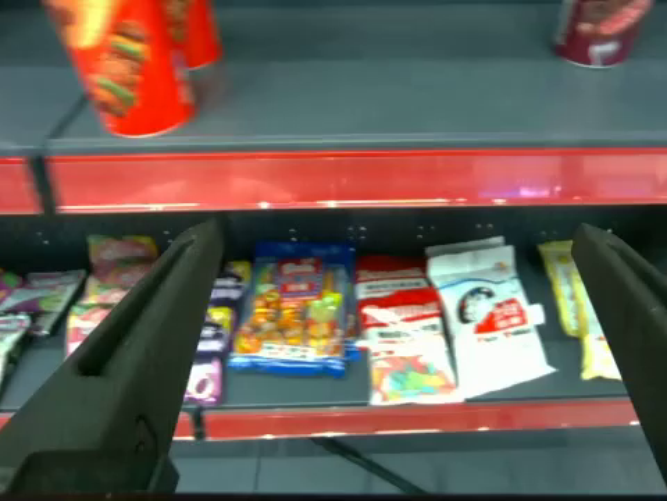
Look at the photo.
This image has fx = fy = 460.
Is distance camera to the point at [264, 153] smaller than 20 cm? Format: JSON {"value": false}
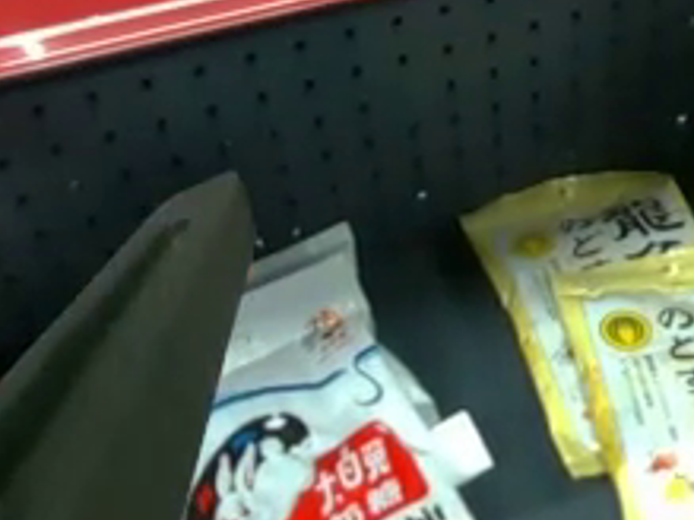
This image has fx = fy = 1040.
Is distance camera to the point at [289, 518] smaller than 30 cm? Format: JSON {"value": false}
